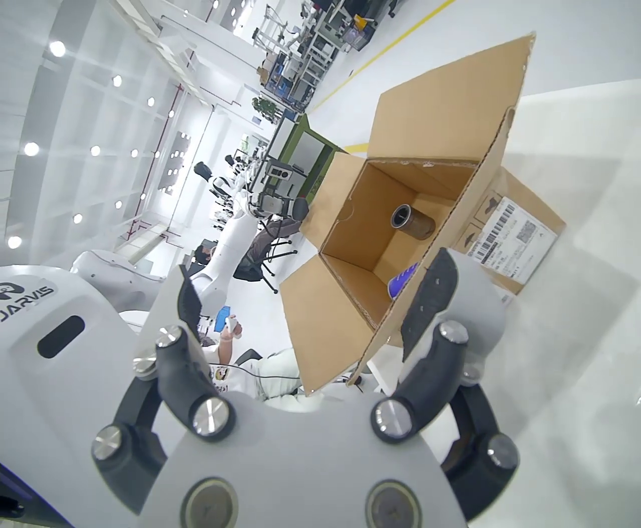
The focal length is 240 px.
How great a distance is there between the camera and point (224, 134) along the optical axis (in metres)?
6.166

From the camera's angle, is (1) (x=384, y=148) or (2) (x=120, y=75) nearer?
(1) (x=384, y=148)

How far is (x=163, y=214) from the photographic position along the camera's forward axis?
628.9 centimetres

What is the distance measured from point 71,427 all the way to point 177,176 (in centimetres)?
719.5

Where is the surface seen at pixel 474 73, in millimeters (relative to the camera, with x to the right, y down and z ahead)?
(184, -205, 246)

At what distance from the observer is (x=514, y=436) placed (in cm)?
25.5

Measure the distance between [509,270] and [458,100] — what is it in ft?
0.722

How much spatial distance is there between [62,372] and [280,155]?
6.029ft

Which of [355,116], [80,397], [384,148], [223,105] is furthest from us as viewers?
[223,105]

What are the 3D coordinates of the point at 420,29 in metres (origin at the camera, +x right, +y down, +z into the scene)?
(1.204, -2.479, 2.385)

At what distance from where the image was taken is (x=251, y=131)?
20.255 ft

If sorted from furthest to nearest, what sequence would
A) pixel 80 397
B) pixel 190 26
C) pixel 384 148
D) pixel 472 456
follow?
pixel 190 26
pixel 384 148
pixel 80 397
pixel 472 456

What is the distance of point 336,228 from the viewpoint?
0.550m

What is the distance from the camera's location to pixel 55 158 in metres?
3.666

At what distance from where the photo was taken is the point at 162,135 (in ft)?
19.612

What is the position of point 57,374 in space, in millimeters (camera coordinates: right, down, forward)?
(-276, 130, 241)

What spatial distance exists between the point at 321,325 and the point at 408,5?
449.1 cm

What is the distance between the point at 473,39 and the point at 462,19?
17.18 inches

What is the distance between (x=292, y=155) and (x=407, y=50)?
6.739 feet

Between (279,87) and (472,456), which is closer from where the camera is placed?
(472,456)

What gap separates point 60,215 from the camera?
415.8cm

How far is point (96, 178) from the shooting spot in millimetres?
4629

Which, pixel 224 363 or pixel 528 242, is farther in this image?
pixel 224 363
